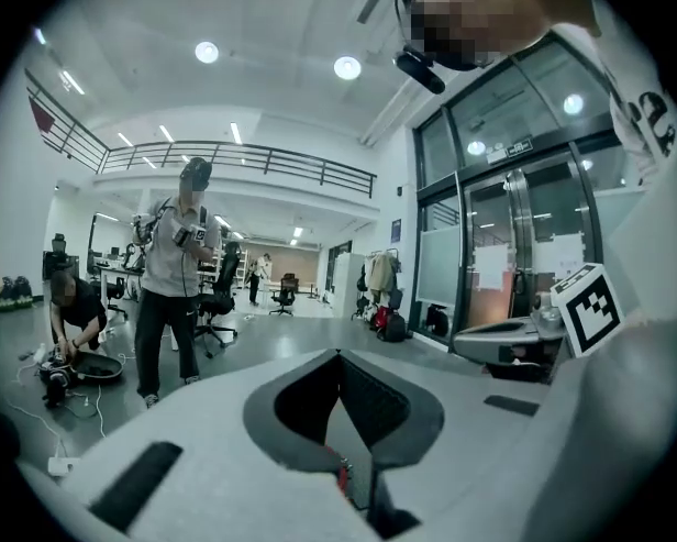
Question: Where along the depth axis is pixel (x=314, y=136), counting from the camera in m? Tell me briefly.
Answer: It's roughly 3.76 m from the lens.

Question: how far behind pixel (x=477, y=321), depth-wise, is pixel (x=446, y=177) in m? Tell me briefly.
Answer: 0.55 m.

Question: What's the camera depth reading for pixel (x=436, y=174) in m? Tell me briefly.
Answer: Maybe 2.71 m.

